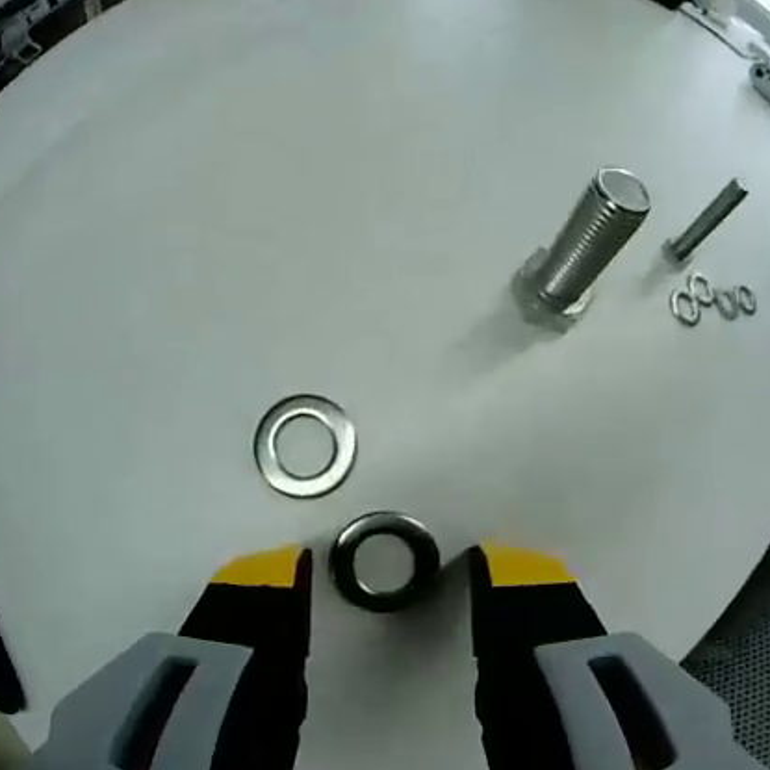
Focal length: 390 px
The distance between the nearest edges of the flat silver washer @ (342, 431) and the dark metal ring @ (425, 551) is 1.3 cm.
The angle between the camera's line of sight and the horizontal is 76°.
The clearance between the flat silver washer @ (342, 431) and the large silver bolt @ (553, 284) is 8.0 cm.
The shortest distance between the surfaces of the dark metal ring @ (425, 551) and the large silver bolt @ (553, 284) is 8.8 cm.
